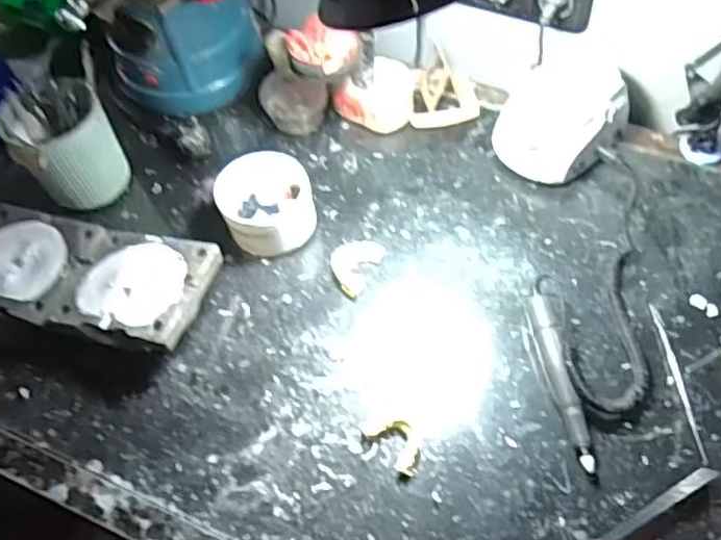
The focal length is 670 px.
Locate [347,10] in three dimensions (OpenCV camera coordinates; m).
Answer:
(-0.008, -0.168, 0.437)

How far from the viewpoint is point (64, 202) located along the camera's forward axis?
29.31 inches

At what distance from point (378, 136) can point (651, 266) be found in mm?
343

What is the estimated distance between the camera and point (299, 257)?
0.71 m

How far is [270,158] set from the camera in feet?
2.30

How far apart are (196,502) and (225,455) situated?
0.04m

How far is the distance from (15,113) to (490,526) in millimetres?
613

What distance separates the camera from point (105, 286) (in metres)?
0.65

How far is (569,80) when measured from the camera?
0.74m

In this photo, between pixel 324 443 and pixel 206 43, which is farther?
pixel 206 43

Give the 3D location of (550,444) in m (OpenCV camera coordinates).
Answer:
(0.168, 0.154, 0.574)

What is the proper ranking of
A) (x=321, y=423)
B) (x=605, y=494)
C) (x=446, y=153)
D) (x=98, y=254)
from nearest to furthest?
(x=605, y=494) < (x=321, y=423) < (x=98, y=254) < (x=446, y=153)

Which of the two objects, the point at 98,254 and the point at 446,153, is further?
the point at 446,153

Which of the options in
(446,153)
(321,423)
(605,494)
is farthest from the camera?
(446,153)

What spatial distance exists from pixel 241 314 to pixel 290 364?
0.252 feet

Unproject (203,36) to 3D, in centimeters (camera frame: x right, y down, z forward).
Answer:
(-17.6, -26.4, 77.8)

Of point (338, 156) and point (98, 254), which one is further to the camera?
point (338, 156)

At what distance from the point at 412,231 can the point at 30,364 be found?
15.55 inches

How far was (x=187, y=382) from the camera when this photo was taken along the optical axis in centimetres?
63.8

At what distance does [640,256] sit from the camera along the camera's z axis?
2.181 feet

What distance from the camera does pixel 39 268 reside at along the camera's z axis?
26.82 inches

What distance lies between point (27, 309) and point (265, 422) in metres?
0.25

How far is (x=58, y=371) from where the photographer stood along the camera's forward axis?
65.8cm
